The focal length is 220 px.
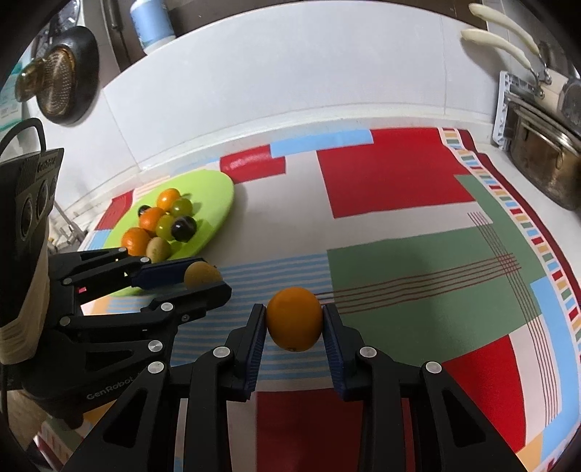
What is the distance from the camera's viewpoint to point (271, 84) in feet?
0.865

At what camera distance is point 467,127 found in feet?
0.879

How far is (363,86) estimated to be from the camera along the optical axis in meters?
0.262

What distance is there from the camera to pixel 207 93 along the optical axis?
0.265m

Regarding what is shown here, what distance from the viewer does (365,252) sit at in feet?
0.581

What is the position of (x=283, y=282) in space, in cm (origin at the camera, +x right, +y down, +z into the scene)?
(-0.8, 2.6, 17.3)

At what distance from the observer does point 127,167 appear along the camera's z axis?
0.342 m

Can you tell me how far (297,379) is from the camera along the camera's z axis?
4.82 inches

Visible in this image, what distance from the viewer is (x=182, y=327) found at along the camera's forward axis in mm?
160

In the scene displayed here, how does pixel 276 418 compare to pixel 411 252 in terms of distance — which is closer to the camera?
pixel 276 418

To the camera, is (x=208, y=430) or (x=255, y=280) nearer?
(x=208, y=430)

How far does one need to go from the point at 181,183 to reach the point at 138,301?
0.195 meters

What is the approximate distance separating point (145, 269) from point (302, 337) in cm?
11.1

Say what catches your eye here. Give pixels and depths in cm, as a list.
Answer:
- patterned cloth (399,189): 22.2 cm
- orange (294,318): 10.3 cm

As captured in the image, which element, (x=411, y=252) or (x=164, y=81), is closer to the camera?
(x=411, y=252)

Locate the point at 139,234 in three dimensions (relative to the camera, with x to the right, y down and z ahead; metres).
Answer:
(-0.172, -0.017, 0.205)

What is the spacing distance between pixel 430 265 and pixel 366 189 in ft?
0.370

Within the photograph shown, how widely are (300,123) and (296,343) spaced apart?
0.309 metres
